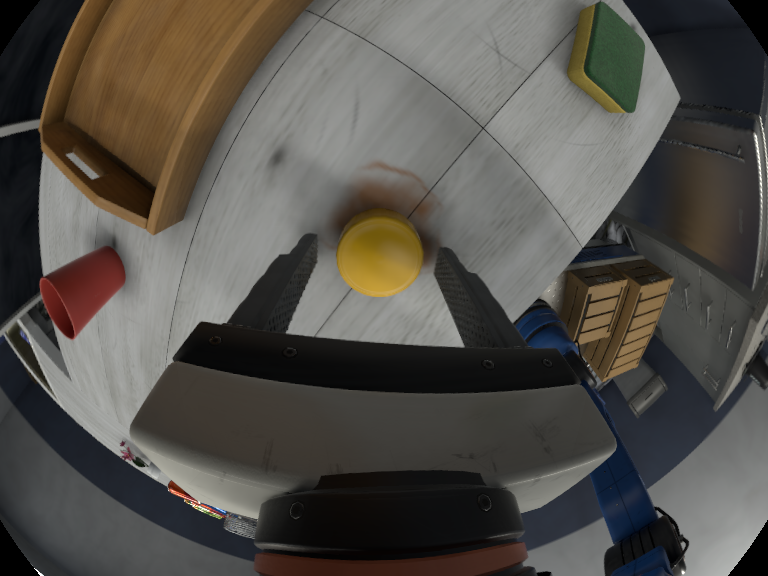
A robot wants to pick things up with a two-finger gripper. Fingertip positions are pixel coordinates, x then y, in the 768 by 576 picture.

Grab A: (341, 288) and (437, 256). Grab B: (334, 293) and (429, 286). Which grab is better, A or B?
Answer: A

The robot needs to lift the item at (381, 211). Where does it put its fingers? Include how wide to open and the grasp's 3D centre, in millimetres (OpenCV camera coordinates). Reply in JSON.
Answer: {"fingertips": [[326, 252], [433, 247]], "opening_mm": 85, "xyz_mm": [-3, -30, 211]}

